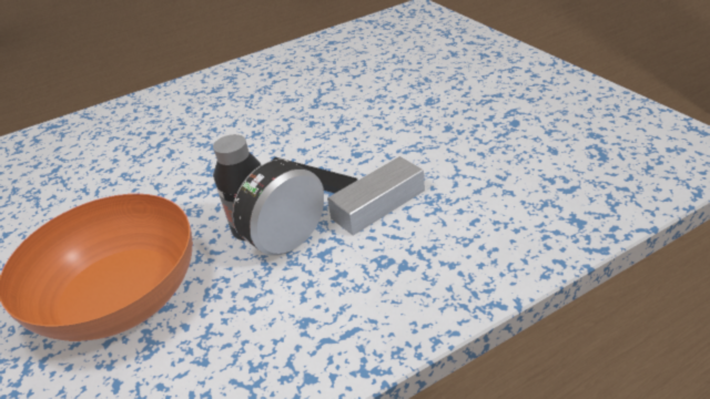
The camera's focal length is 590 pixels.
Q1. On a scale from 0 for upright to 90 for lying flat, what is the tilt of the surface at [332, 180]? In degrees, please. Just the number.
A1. 89

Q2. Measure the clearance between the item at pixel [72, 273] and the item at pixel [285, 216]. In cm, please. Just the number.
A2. 3.7

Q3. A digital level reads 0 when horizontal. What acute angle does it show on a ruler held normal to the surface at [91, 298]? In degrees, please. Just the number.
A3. 90

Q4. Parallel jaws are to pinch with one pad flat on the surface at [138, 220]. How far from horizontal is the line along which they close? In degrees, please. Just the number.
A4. 31

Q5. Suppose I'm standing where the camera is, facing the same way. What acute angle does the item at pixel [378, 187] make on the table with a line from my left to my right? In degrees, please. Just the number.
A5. 39

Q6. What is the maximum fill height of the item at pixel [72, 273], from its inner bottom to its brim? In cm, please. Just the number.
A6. 4.8

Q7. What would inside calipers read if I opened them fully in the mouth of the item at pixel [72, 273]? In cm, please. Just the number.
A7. 15.7

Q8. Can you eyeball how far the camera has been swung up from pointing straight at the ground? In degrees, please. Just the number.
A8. 51

